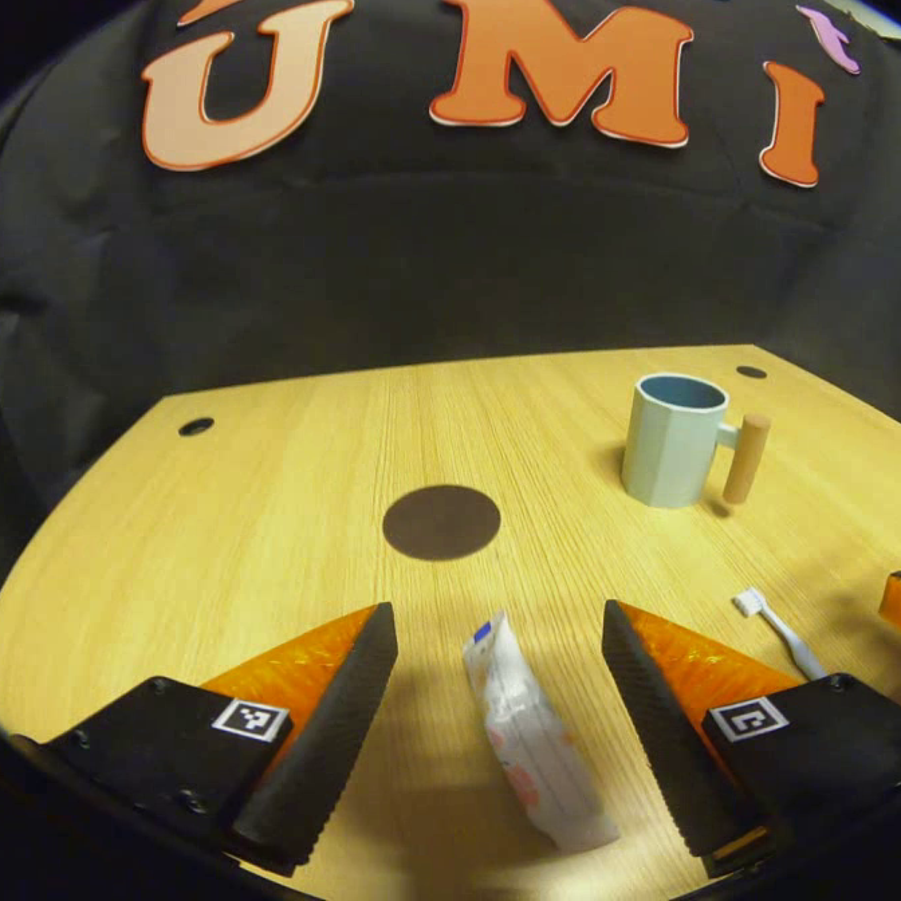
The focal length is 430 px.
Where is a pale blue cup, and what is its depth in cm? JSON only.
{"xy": [672, 440], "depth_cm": 28.5}
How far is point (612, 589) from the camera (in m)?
0.25
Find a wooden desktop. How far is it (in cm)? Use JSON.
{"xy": [283, 539], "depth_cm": 30.1}
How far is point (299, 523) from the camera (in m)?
0.32
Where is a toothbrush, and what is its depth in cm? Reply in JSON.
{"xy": [778, 629], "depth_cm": 19.5}
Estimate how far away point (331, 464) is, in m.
0.40
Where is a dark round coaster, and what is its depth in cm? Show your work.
Location: (441, 523)
Opposite edges: (382, 522), (500, 522)
Size in pixels = 500 - 382 = 118 px
Physical size ≈ 9.1 cm
Depth = focal length · physical size / size in pixels = 430 · 9.1 / 118 = 33.2 cm
